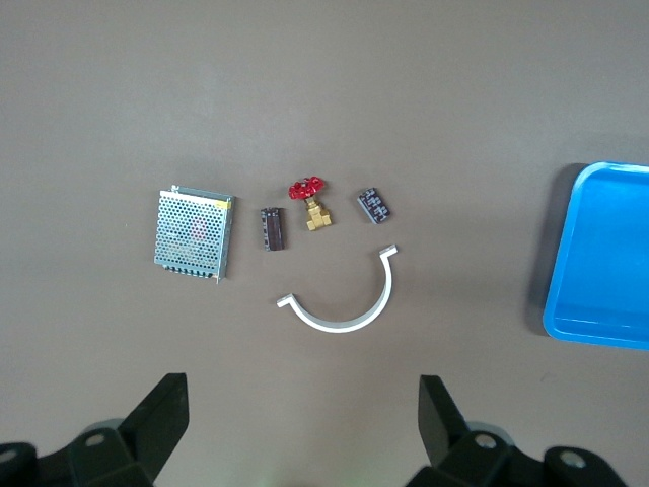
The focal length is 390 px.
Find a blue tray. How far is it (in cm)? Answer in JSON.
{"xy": [598, 298], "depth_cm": 59.8}
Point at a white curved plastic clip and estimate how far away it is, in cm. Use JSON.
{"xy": [335, 327], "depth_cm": 61.3}
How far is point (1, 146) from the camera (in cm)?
59.7
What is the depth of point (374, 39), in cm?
54.3
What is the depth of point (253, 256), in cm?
61.3
